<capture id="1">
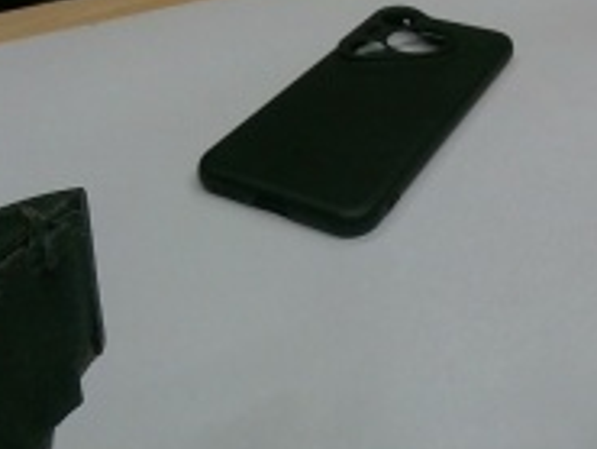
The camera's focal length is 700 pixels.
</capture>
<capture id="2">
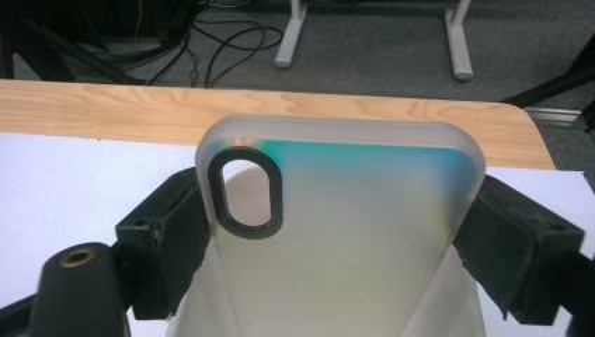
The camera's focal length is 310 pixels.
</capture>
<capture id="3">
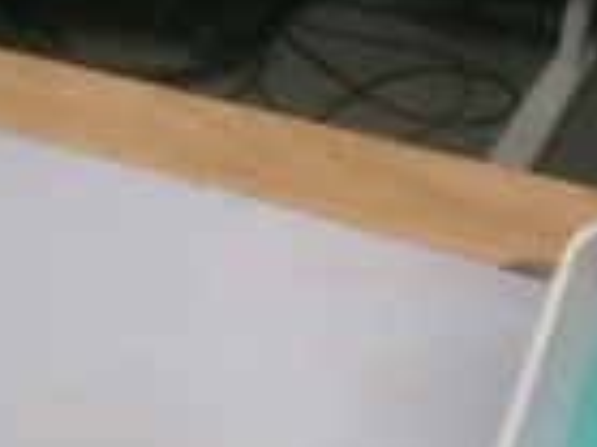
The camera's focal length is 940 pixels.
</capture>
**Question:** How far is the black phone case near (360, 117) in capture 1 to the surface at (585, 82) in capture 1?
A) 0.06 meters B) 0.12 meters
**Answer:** B)

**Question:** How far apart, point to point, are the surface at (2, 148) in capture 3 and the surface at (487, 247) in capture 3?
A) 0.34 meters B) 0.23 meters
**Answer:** B)

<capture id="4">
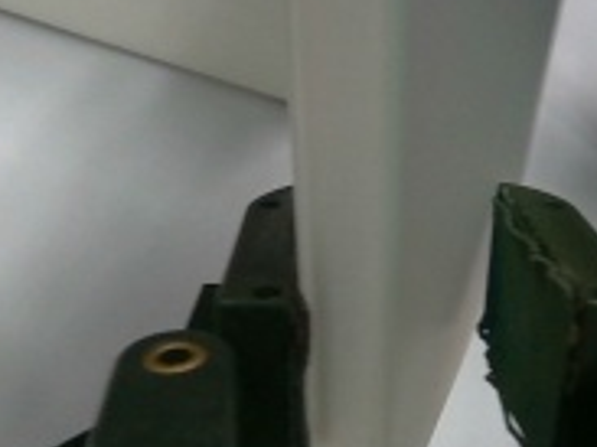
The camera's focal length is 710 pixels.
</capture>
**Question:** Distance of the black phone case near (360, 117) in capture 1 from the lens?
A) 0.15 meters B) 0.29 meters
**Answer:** B)

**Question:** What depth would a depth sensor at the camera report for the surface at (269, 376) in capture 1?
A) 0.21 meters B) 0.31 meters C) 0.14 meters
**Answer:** A)

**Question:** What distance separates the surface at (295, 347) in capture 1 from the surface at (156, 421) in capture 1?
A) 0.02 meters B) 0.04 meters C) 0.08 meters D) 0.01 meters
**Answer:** B)

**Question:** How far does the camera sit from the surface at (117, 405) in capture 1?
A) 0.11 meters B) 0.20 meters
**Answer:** B)

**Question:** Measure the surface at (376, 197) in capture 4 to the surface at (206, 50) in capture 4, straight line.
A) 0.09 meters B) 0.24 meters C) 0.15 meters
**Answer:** B)

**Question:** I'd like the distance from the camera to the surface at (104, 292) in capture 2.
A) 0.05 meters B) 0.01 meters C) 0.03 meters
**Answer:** A)

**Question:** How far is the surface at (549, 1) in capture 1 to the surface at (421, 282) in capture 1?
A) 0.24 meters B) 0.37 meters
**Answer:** A)

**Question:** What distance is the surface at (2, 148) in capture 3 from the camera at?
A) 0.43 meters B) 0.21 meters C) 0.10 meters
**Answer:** A)

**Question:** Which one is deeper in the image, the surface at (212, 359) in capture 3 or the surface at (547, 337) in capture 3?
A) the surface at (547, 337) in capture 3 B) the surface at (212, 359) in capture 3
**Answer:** B)

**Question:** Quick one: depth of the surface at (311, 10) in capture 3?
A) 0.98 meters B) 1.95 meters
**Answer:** B)

